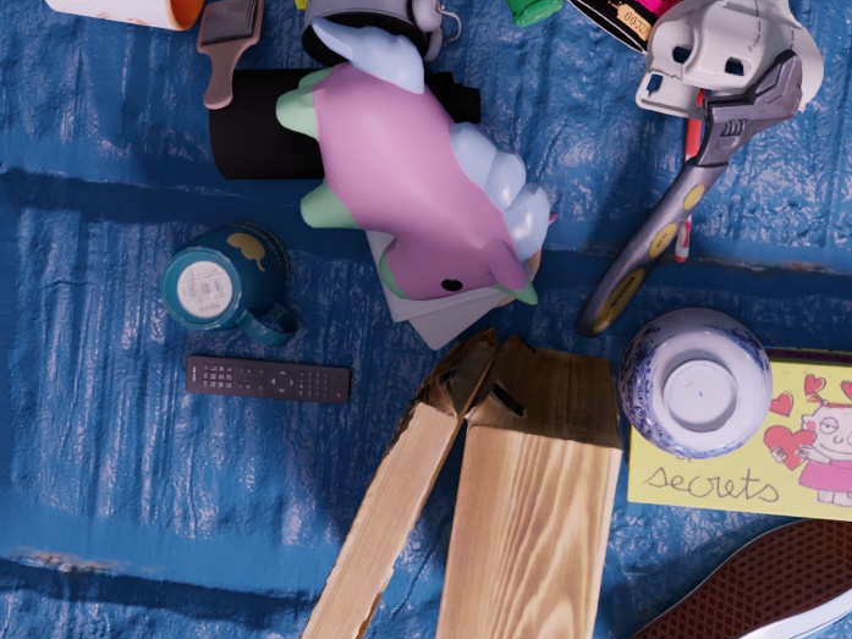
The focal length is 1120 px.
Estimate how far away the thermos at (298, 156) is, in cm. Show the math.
Opposite edges: (209, 120), (480, 120)
True size parallel to the image plane ≈ 20.9 cm
Size in the image = 480 − 209 = 271 px
Depth = focal length × true size / size in the image = 1120 × 20.9 / 271 = 86.4 cm
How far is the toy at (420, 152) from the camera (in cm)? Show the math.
Opposite edges: (320, 70), (535, 303)
True size parallel to the image plane ≈ 21.9 cm
Size in the image = √((535 − 320)² + (303 − 70)²) = 317 px
Depth = focal length × true size / size in the image = 1120 × 21.9 / 317 = 77.4 cm
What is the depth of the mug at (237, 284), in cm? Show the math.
Opposite edges: (160, 284), (288, 284)
True size parallel to the image plane ≈ 10.0 cm
Size in the image = 288 − 160 = 128 px
Depth = focal length × true size / size in the image = 1120 × 10.0 / 128 = 87.5 cm
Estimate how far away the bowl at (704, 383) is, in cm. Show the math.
Opposite edges: (616, 384), (773, 384)
True size parallel to the image plane ≈ 11.2 cm
Size in the image = 773 − 616 = 157 px
Depth = focal length × true size / size in the image = 1120 × 11.2 / 157 = 79.9 cm
